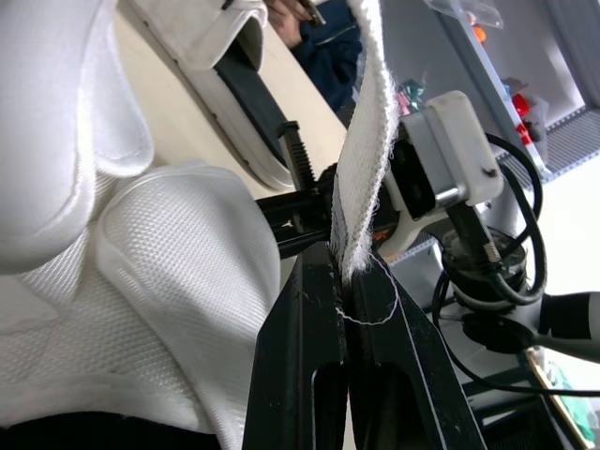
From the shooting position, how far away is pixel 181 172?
0.137 metres

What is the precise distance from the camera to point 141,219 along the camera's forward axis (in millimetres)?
109

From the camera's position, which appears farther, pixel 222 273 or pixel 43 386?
pixel 222 273

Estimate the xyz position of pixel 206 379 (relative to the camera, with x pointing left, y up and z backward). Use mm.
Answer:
(25, -40, -94)

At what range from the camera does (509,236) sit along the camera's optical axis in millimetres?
242

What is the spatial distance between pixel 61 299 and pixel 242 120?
0.233 m

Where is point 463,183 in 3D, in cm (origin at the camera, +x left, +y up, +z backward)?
(-6.4, 1.6, -14.6)

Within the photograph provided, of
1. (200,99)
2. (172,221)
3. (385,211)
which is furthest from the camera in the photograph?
(200,99)

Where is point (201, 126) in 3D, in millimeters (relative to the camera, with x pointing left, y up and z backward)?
(78, 76, -283)

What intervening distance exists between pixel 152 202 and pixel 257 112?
0.689ft

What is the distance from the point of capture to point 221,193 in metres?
0.150

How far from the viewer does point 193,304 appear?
0.344 feet

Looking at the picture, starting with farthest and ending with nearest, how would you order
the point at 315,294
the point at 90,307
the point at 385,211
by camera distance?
the point at 385,211 → the point at 90,307 → the point at 315,294

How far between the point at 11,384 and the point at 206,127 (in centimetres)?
23.5

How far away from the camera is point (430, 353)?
0.061 metres

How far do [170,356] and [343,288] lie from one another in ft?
0.167

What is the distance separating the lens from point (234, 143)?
0.307 metres

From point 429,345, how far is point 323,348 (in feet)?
0.061

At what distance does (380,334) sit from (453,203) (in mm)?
106

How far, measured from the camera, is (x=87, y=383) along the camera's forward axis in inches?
3.27

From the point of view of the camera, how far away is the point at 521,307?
12.29 inches

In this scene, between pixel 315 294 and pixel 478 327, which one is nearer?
pixel 315 294

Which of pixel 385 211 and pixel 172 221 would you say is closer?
pixel 172 221
